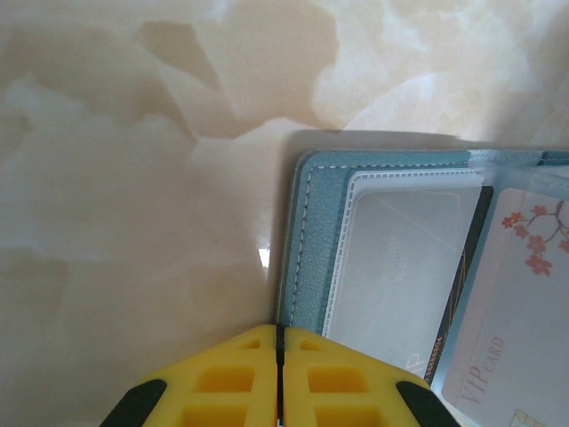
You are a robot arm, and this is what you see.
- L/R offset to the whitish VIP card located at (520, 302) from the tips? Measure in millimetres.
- For the whitish VIP card located at (520, 302): 76 mm to the right.
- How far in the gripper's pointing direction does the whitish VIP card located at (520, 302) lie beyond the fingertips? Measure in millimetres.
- 18 mm more.
